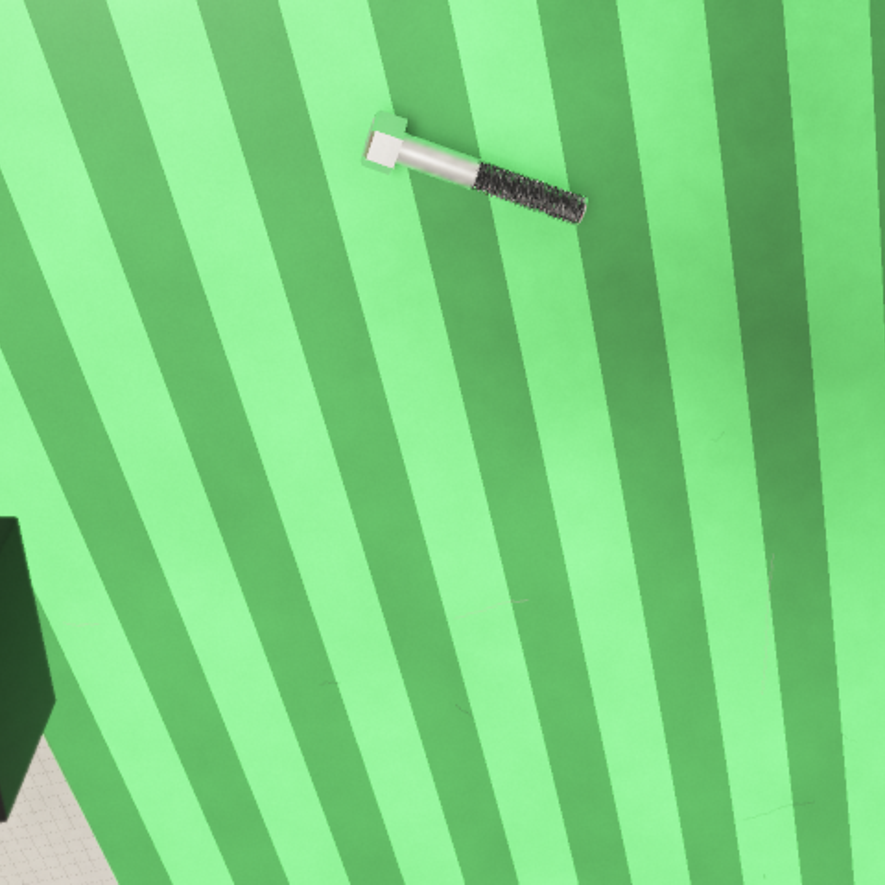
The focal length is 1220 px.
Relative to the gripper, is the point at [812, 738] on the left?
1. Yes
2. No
2

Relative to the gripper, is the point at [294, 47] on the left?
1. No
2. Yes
2

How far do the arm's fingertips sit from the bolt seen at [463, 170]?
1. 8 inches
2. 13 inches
1

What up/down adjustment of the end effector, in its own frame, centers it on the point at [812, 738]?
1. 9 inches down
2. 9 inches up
1

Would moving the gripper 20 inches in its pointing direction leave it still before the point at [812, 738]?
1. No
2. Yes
1

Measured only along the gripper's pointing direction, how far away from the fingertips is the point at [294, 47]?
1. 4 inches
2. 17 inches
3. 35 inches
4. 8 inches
4

